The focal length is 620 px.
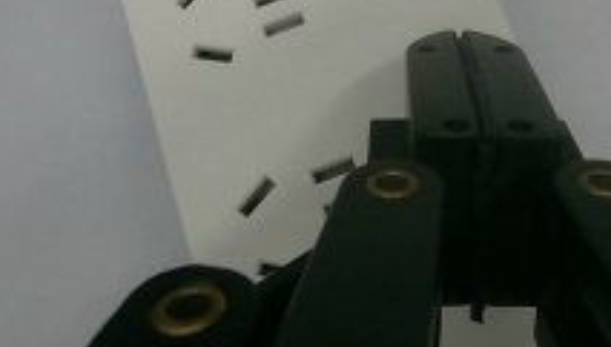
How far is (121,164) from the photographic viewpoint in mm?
154

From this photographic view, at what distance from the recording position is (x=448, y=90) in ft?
0.279

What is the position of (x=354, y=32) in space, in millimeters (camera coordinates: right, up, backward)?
(9, 26, -113)

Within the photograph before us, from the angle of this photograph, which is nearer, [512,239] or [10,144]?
[512,239]

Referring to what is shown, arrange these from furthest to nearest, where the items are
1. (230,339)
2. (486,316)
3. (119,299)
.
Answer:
1. (119,299)
2. (486,316)
3. (230,339)

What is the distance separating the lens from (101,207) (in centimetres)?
15.3

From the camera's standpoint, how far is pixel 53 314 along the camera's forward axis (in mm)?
151

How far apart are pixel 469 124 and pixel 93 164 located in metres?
0.104

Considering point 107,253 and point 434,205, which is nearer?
point 434,205

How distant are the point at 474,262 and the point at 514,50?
35 mm

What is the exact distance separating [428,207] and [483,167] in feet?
0.042

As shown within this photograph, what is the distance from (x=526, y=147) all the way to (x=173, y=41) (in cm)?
7.3

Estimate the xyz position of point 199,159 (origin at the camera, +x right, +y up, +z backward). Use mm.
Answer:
(-18, 3, -116)

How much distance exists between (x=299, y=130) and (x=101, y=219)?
0.205ft

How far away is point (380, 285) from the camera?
61 mm

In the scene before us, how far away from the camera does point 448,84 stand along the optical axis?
86mm

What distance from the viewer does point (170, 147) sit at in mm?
118

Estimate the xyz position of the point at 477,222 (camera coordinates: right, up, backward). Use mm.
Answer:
(23, -6, -80)

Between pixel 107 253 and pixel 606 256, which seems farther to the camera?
pixel 107 253

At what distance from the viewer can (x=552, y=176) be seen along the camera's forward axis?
0.075 meters

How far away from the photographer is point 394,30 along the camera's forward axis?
0.365 ft

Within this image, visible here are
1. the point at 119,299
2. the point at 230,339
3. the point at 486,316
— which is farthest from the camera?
the point at 119,299
